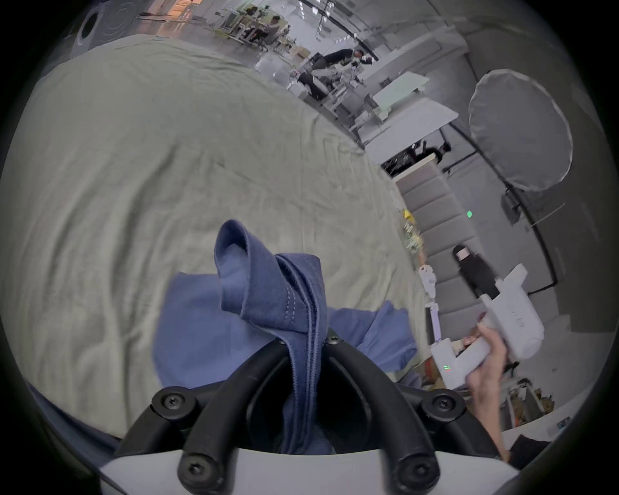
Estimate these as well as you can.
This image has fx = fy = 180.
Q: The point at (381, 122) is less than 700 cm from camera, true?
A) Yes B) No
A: A) Yes
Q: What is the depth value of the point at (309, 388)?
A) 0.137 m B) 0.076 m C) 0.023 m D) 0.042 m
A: B) 0.076 m
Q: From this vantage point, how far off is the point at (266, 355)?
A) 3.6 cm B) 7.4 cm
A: B) 7.4 cm
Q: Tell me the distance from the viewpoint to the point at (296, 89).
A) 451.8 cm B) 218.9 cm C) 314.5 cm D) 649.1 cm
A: B) 218.9 cm
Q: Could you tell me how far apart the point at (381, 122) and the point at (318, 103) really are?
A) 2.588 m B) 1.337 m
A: B) 1.337 m
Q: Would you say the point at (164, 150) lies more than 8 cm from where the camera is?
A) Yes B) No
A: A) Yes
